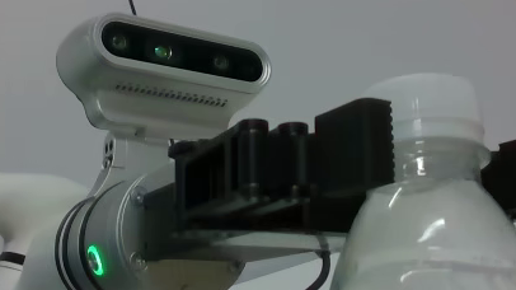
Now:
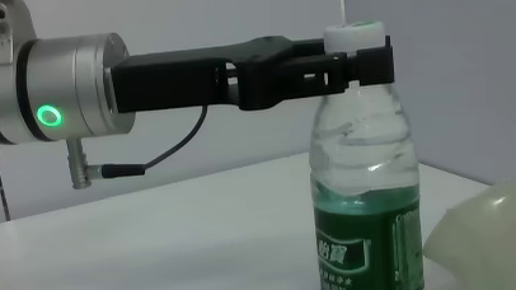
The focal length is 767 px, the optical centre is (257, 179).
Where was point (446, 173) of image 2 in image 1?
out of view
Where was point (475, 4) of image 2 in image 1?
out of view
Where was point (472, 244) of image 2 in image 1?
out of view
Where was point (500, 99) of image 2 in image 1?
out of view
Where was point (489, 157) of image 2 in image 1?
out of view
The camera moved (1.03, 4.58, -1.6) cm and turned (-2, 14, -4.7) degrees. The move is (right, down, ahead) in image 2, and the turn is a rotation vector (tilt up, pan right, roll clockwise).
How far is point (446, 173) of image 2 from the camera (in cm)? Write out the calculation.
Match in image 1: out of view, so can't triangulate
Depth by eye ≈ 71.9 cm
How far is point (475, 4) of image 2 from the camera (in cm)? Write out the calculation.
Match in image 1: out of view, so can't triangulate
Depth by eye ≈ 66.0 cm
